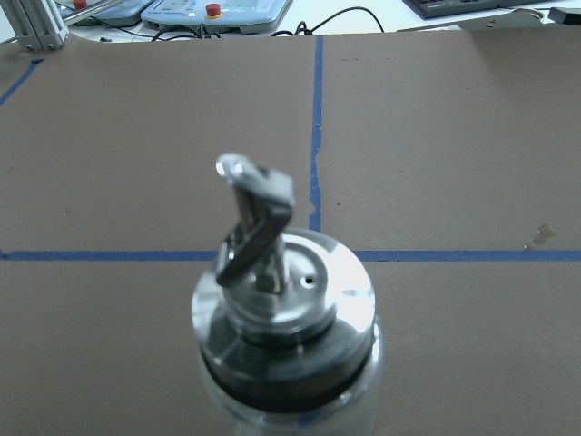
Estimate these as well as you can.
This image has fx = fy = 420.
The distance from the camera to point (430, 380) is 10.3 in.
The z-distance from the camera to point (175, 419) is 10.0 in.
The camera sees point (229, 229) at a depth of 14.1 in.
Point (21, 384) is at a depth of 10.8 in.
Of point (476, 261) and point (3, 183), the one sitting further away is point (3, 183).
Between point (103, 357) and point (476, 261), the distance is 10.9 in.
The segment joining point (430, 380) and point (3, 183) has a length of 16.8 in.
